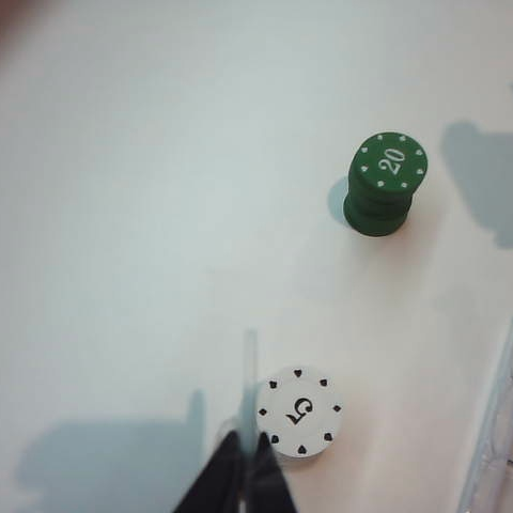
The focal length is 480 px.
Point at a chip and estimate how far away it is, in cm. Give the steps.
Position in the image: (298, 408)
Edges: (279, 372), (319, 452)
Size in the image = √((319 − 279)² + (452 − 372)²) = 89 px
Physical size ≈ 3.7 cm
Distance from the camera = focal length × physical size ÷ size in the image = 480 × 3.7 ÷ 89 = 20.0 cm
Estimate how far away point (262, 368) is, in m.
0.27
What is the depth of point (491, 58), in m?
0.37
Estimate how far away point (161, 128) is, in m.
0.33
